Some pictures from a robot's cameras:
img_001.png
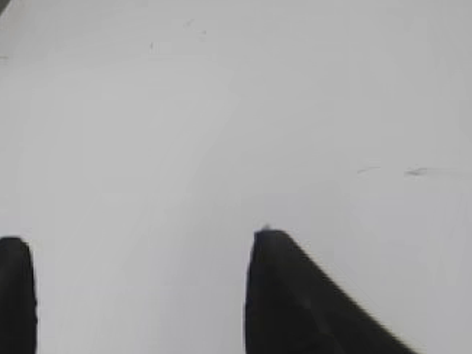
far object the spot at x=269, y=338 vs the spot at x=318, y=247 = The spot at x=318, y=247.
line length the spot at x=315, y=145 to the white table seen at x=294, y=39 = 8 centimeters.
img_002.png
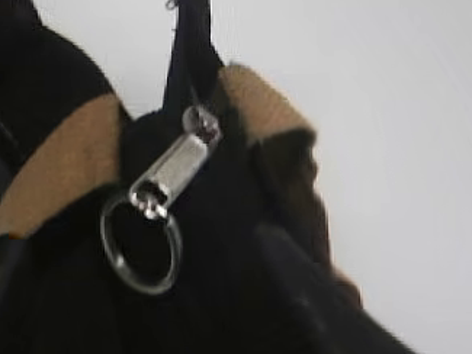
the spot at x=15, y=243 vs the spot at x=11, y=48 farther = The spot at x=11, y=48.
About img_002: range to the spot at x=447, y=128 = 45 centimeters.
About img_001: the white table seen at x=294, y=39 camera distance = 43 centimeters.
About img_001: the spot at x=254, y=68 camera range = 42 centimeters.
